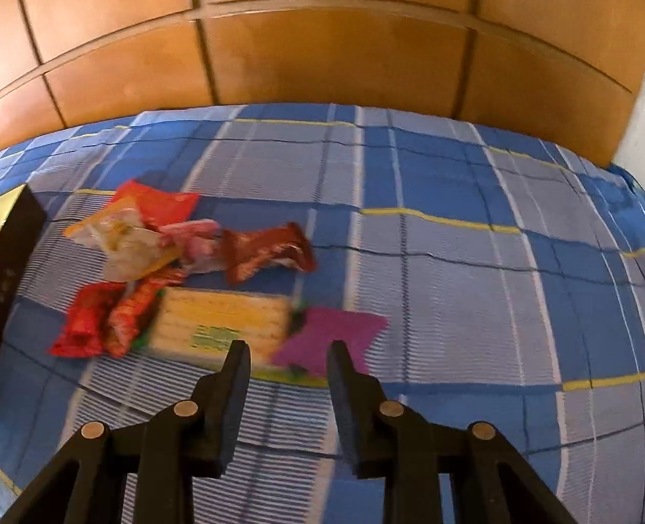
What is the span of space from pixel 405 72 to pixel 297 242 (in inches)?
13.77

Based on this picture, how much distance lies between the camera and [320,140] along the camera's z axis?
0.355m

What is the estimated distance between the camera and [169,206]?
267 millimetres

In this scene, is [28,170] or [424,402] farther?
[28,170]

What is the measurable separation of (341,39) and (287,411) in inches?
17.82

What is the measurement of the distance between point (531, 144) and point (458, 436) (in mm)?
496

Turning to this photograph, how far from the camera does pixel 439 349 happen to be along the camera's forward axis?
20.1 centimetres

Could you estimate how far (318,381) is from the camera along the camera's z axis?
185 millimetres

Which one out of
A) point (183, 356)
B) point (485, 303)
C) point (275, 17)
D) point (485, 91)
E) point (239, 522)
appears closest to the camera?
point (239, 522)

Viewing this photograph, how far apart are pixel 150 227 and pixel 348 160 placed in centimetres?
21.4

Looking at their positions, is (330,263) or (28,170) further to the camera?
(28,170)

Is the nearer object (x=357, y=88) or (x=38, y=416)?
(x=38, y=416)

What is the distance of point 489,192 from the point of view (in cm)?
30.8

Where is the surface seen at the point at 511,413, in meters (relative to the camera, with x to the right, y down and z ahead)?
(0.133, 0.102, 0.168)

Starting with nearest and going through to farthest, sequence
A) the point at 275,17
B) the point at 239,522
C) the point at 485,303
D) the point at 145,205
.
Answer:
the point at 239,522
the point at 485,303
the point at 145,205
the point at 275,17

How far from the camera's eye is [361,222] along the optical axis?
0.897ft

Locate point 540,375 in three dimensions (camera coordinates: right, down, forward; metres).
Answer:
(0.168, 0.084, 0.184)

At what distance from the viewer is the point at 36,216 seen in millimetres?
255

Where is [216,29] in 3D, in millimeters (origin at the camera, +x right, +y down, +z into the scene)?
(-148, -352, 355)

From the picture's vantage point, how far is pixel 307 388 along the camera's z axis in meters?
0.182

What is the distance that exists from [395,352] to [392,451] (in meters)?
0.138

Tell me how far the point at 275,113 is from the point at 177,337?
33.7cm

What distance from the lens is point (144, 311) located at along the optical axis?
19.4cm
